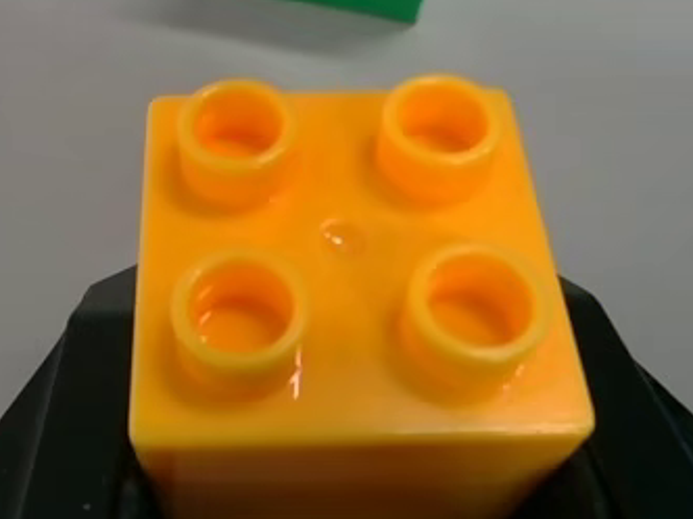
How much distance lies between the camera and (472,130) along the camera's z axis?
0.253 feet

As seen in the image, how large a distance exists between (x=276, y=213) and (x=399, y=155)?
12 millimetres

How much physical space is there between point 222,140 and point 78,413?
0.090ft

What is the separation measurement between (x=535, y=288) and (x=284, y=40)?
0.261ft

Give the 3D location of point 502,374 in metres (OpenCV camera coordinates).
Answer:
(0.011, 0.008, 0.063)

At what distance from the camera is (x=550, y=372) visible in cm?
6.8

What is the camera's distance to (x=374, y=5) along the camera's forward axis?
0.133 meters

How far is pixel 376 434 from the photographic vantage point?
2.49 inches

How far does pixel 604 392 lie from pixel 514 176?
20 millimetres

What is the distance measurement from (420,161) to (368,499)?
29mm

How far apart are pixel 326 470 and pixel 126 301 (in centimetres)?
2.7

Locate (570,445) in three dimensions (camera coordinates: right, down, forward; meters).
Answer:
(0.017, 0.014, 0.067)

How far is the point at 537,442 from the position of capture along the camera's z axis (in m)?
0.066

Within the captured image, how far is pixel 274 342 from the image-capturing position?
6.0 centimetres

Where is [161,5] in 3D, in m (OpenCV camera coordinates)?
(-0.031, -0.042, 0.133)

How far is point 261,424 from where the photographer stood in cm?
6.2

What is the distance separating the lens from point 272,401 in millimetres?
63

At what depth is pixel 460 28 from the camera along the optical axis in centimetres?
13.6
